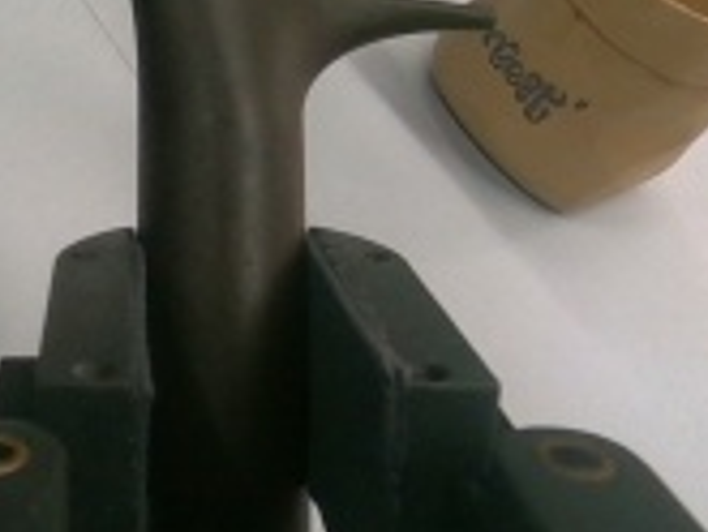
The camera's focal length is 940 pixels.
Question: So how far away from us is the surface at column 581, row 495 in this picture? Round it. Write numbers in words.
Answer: seven centimetres

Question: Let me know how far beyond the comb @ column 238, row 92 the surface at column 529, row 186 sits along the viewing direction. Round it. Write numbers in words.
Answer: twenty-two centimetres

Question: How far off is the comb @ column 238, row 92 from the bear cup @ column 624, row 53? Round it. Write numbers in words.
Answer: twenty-one centimetres

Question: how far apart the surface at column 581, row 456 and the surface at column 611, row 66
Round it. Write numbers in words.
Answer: twenty-two centimetres

